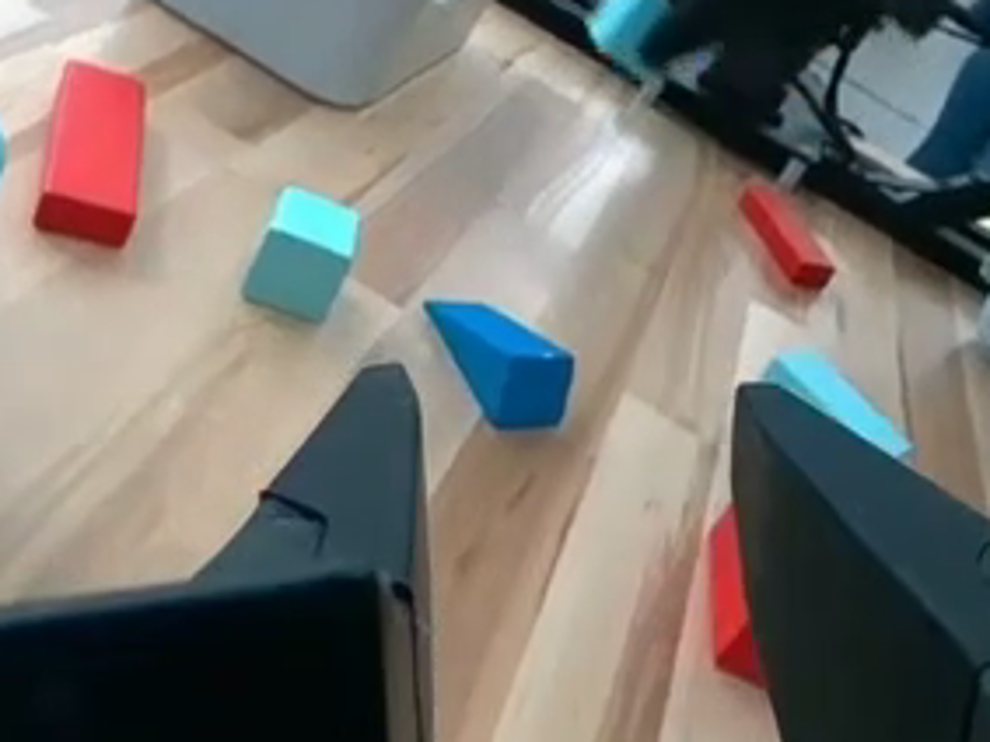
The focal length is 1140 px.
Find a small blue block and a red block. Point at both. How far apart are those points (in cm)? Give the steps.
Small blue block: at (512, 369), depth ≈ 38.9 cm
Red block: at (92, 159), depth ≈ 38.0 cm
Gap in the image plane ≈ 15.8 cm
Depth gap = 38.9 - 38.0 = 0.9 cm
Distance = √(gap in the image plane² + depth gap²) = √(15.8² + 0.9²) = 15.8 cm
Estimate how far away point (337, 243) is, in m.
0.380
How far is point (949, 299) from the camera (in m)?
0.720
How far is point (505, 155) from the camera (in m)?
0.572
